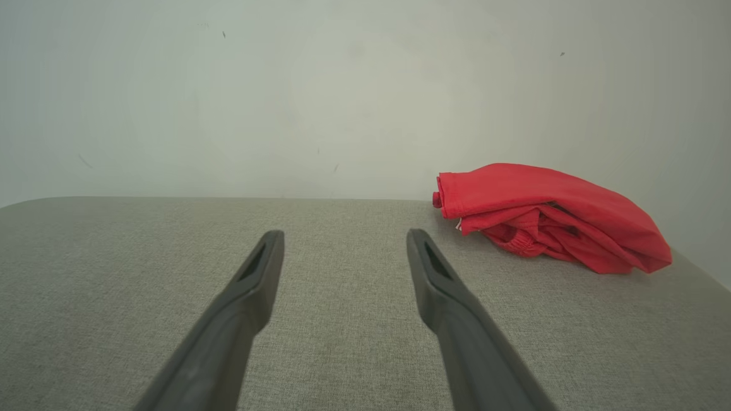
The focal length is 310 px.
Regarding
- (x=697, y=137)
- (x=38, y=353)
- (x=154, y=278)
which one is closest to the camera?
(x=38, y=353)

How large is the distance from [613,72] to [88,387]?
0.731 m

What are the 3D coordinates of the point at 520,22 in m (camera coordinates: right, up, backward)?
(0.237, 0.281, -0.474)

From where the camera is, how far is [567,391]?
0.192 m

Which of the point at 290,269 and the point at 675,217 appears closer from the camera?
the point at 290,269

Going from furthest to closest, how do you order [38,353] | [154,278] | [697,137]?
[697,137], [154,278], [38,353]

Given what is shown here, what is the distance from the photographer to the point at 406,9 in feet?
1.573

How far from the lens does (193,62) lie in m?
0.532

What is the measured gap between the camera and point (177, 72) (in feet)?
1.772

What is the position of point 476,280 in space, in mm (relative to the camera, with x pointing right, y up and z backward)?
(99, -68, -281)

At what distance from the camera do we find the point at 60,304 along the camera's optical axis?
0.249 m

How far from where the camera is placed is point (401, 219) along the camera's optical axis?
0.392m

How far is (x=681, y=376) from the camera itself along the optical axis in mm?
199

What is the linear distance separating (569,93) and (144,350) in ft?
2.117

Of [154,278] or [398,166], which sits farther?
[398,166]

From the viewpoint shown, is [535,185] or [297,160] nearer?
[535,185]

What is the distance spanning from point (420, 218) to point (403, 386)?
0.228 metres

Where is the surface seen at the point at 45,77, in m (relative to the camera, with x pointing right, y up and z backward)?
(-0.620, 0.249, -0.553)

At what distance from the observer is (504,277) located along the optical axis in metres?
0.287

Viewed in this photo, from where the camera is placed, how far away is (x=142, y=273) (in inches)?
11.18

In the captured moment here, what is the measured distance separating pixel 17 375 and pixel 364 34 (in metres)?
0.555

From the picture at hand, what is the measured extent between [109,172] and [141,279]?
1.655 feet

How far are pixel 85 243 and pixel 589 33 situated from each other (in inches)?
29.19
